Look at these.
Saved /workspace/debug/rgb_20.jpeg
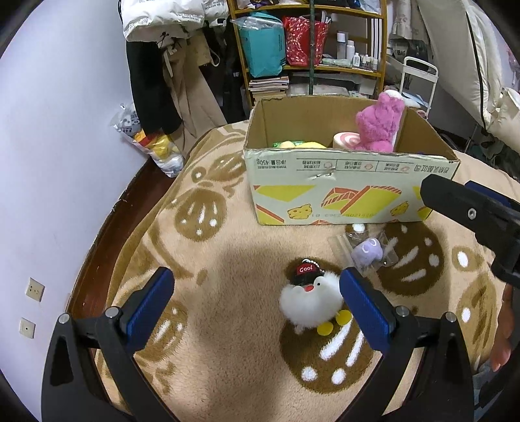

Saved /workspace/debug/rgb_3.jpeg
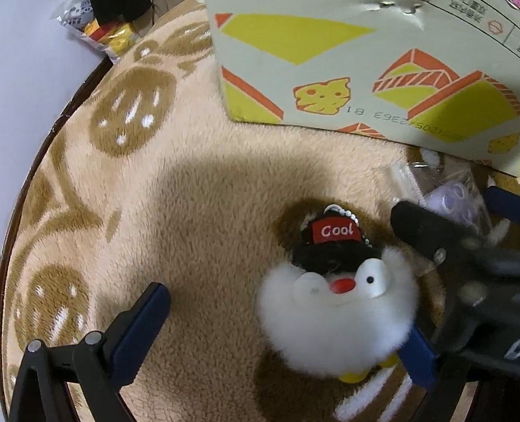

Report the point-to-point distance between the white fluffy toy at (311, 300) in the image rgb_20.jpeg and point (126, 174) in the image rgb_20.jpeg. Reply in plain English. They're about 110.0 cm apart.
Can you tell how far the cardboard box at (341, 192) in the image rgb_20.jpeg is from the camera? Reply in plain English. 18.8 cm or so.
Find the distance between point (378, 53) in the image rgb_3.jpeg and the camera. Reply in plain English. 7.6 cm or so.
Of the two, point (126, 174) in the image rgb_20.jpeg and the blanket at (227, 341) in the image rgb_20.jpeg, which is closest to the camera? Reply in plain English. The blanket at (227, 341) in the image rgb_20.jpeg, it seems.
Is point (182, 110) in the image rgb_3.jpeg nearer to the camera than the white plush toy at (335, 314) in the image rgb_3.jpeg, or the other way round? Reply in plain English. Closer: the white plush toy at (335, 314) in the image rgb_3.jpeg
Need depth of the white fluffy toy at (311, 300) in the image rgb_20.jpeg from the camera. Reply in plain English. Close to 15.9 cm.
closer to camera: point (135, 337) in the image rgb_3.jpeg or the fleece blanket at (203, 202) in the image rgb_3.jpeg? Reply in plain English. Should be point (135, 337) in the image rgb_3.jpeg.
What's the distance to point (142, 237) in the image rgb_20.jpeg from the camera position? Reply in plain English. Point (142, 237) in the image rgb_20.jpeg sits about 28.1 cm away.
